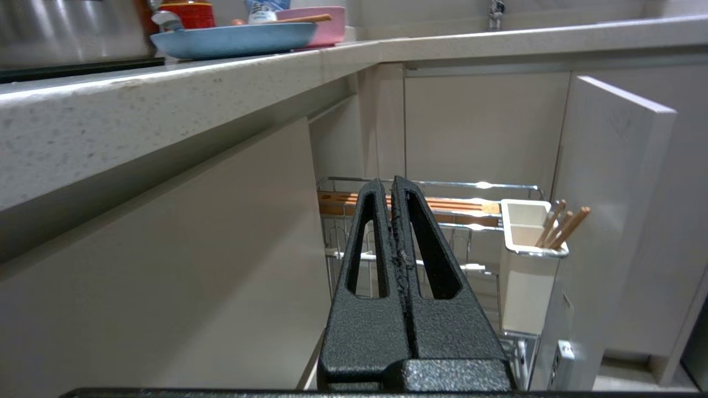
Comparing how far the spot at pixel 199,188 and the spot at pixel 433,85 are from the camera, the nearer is the spot at pixel 199,188.
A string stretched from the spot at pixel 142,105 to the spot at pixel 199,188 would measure 9.1 cm.
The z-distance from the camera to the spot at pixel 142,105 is 19.7 cm.
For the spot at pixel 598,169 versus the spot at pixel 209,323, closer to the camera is the spot at pixel 209,323.
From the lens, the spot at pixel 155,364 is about 24.8 cm away.
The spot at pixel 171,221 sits 25.2 cm from the camera.
